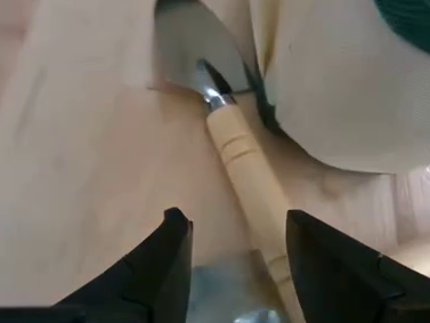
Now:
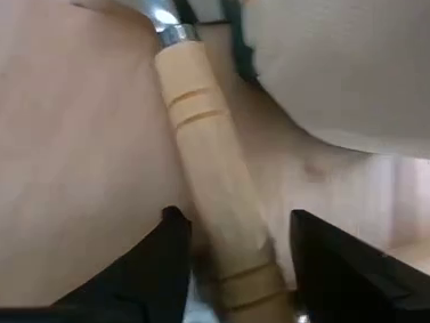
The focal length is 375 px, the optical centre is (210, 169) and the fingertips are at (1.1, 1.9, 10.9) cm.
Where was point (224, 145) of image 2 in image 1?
[261, 172]
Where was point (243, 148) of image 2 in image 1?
[275, 175]
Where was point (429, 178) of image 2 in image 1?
[422, 192]
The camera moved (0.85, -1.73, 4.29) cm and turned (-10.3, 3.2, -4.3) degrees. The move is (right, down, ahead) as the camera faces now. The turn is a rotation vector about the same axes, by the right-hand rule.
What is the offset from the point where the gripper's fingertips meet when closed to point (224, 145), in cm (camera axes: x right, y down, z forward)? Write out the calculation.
Same point in image 1: (261, 172)
Lens distortion: small
With the camera's turn undone = (261, 172) rotated by (10.3, -3.2, 4.3) degrees = (243, 107)
Disparity in y = 107 − 145 = -38 px
Pixels from centre = 107 − 169 = -62 px
Depth = (focal length × move down − pixels from centre × move ahead) / disparity = (375 × (-1.73) − (-62) × 4.29) / (-38) = (-648.75 − (-265.98)) / (-38) = -382.77 / (-38) = 10.1 cm
Right of the camera = (x − centre x) × depth / focal length = (224 − 210) × 10.1 / 375 = 0.4 cm
Down from the camera = (y − centre y) × depth / focal length = (145 − 169) × 10.1 / 375 = -0.6 cm
From the fingertips = (right, down, depth) − fingertips = (0.4, -0.6, 10.1) − (1.1, 1.9, 10.9) = (-0.7, -2.5, -0.8) cm
Between the fingers? no
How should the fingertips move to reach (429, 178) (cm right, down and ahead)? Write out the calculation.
Same point in image 1: (422, 192)
Lens distortion: small
With the camera's turn undone = (422, 192) rotated by (10.3, -3.2, 4.3) degrees = (396, 139)
Disparity in y = 139 − 178 = -39 px
Pixels from centre = 139 − 169 = -30 px
Depth = (focal length × move down − pixels from centre × move ahead) / disparity = (375 × (-1.73) − (-30) × 4.29) / (-39) = (-648.75 − (-128.7)) / (-39) = -520.05 / (-39) = 13.3 cm
Right of the camera = (x − centre x) × depth / focal length = (429 − 210) × 13.3 / 375 = 7.8 cm
Down from the camera = (y − centre y) × depth / focal length = (178 − 169) × 13.3 / 375 = 0.3 cm
From the fingertips = (right, down, depth) − fingertips = (7.8, 0.3, 13.3) − (1.1, 1.9, 10.9) = (6.7, -1.6, 2.4) cm
Between the fingers? no
